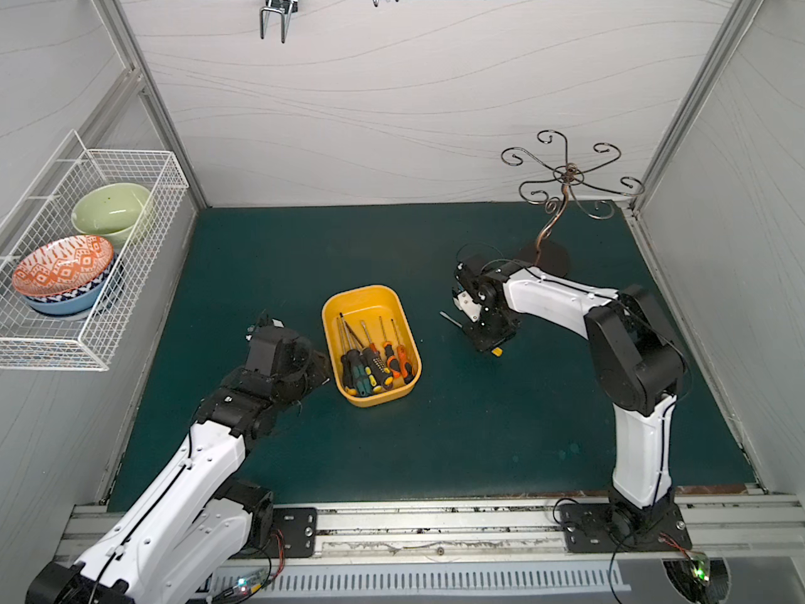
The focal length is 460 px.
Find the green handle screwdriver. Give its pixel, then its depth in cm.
(355, 362), 90.9 cm
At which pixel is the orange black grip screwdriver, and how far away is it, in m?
(405, 370), 0.906 m
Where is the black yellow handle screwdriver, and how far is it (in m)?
(348, 357), 0.920 m
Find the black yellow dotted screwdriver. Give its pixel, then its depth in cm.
(378, 367), 89.0 cm
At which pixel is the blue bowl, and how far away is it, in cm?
(81, 297), 58.5 cm
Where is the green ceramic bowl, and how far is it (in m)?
(113, 210), 0.749 m
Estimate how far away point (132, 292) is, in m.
0.659
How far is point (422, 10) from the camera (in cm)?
87.6
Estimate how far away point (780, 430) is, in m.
0.816
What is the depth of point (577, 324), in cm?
59.0
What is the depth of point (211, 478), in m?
0.514
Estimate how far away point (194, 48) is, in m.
0.921
